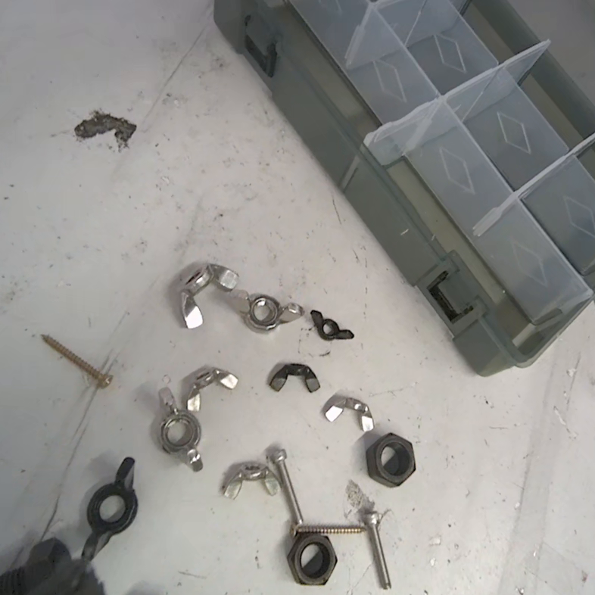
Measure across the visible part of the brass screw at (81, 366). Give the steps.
Actual size: about 3.5 cm
Edge pixels: (47, 344), (109, 384)
Size in pixels = sqrt((109 - 47)^2 + (384 - 344)^2) = 74 px
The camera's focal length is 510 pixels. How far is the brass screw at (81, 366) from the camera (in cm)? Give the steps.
Distance from the camera = focal length * actual size / size in pixels = 510 * 3.5 / 74 = 24.1 cm
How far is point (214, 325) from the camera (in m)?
0.281
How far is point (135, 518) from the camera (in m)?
0.237
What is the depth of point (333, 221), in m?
0.331
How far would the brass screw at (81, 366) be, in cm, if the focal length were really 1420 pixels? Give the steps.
Distance from the camera = focal length * actual size / size in pixels = 1420 * 3.5 / 74 = 67.2 cm
